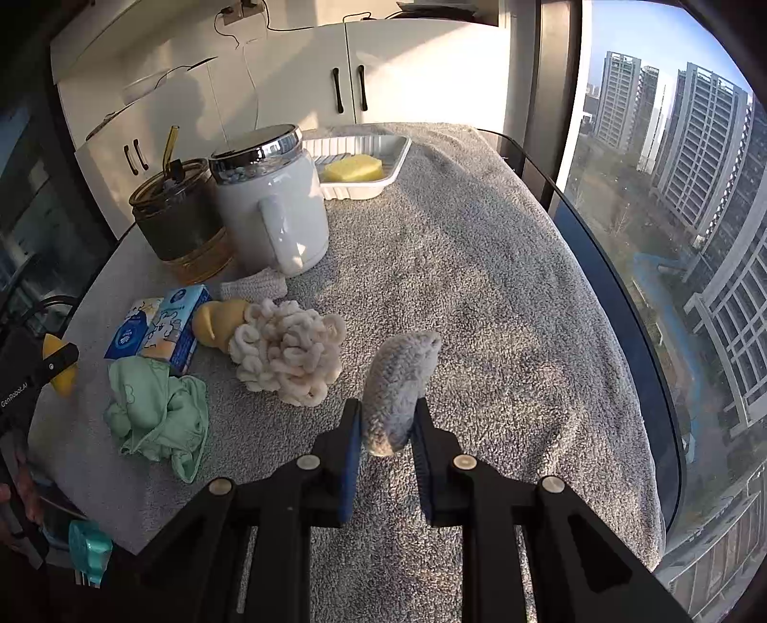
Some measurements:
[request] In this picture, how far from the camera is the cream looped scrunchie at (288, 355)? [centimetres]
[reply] About 15.5 centimetres.
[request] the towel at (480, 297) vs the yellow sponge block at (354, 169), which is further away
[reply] The yellow sponge block is further away.
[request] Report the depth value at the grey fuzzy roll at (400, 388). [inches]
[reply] Maybe 4.2 inches.
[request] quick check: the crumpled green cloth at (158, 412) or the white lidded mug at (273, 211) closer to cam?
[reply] It's the crumpled green cloth.
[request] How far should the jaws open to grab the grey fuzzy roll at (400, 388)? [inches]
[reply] The grey fuzzy roll at (400, 388): about 0.9 inches.
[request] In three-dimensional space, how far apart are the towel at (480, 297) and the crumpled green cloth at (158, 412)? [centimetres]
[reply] 23.6 centimetres or so.
